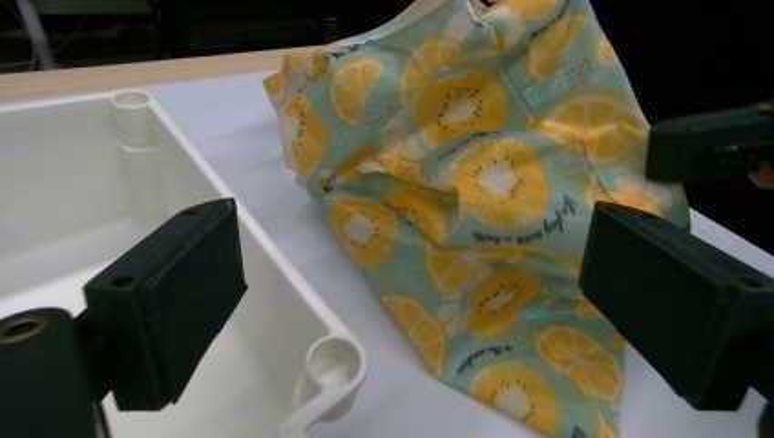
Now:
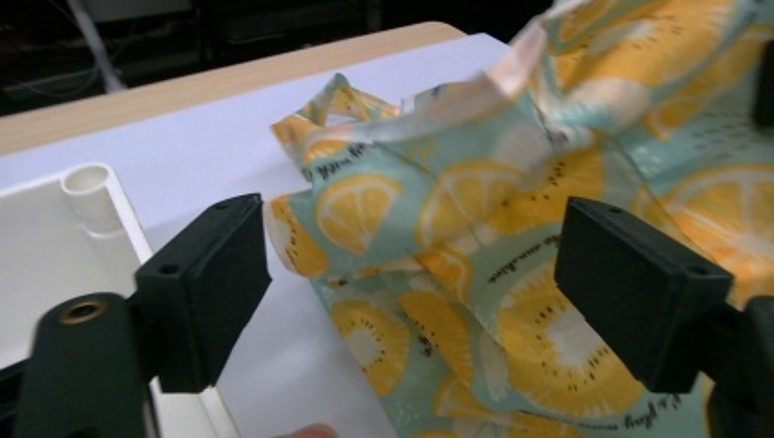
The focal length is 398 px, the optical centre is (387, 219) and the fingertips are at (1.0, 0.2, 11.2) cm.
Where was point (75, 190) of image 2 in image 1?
[123, 105]
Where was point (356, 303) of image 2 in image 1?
[351, 202]
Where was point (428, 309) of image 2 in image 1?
[404, 198]
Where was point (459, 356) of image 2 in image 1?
[432, 223]
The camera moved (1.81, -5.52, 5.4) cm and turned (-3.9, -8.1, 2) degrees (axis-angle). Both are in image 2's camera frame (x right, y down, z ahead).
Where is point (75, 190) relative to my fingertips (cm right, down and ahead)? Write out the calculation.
In image 1: (123, 105)
Lens distortion: small
Without the rotation = (123, 105) rotated by (3.9, 8.1, -2) degrees = (189, 93)
Disparity in x = 189 - 75 = 114 px
Pixels from centre = 189 - 387 = -198 px
Depth = (focal length * move right - pixels from centre * move ahead) / disparity = (398 * 1.81 - (-198) * 5.4) / 114 = (720.38 - (-1069.2)) / 114 = 1789.58 / 114 = 15.7 cm
Right of the camera = (x - centre x) * depth / focal length = (75 - 387) * 15.7 / 398 = -12.3 cm
Down from the camera = (y - centre y) * depth / focal length = (190 - 219) * 15.7 / 398 = -1.1 cm
From the fingertips = (right, down, depth) - fingertips = (-12.3, -1.1, 15.7) - (1.0, 0.2, 11.2) = (-13.3, -1.3, 4.5) cm
Would the fingertips close on that exact spot? no
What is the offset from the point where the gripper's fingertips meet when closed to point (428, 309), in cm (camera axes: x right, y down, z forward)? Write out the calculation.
In image 1: (404, 198)
Lens distortion: small
Without the rotation = (404, 198) rotated by (3.9, 8.1, -2) degrees = (460, 168)
Disparity in y = 168 - 309 = -141 px
Pixels from centre = 168 - 219 = -51 px
Depth = (focal length * move down - pixels from centre * move ahead) / disparity = (398 * (-5.52) - (-51) * 5.4) / (-141) = (-2196.96 - (-275.4)) / (-141) = -1921.56 / (-141) = 13.6 cm
Right of the camera = (x - centre x) * depth / focal length = (428 - 387) * 13.6 / 398 = 1.4 cm
Down from the camera = (y - centre y) * depth / focal length = (309 - 219) * 13.6 / 398 = 3.1 cm
From the fingertips = (right, down, depth) - fingertips = (1.4, 3.1, 13.6) - (1.0, 0.2, 11.2) = (0.4, 2.9, 2.4) cm
Would the fingertips close on that exact spot? no
